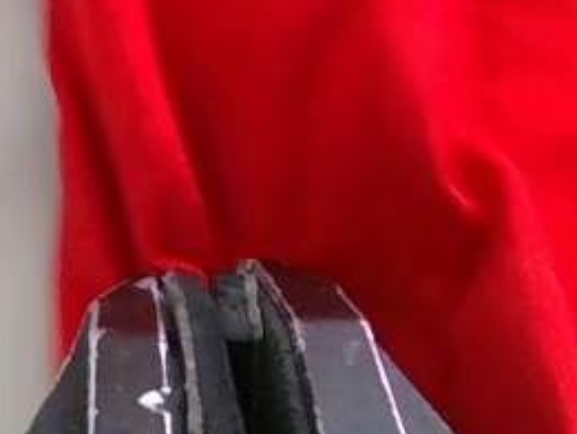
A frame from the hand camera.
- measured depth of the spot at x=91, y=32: 9.3 centimeters
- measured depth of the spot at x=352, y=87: 9.4 centimeters
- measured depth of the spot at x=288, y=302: 7.8 centimeters
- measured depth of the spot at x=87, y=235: 9.7 centimeters
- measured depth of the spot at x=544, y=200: 9.7 centimeters
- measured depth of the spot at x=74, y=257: 9.8 centimeters
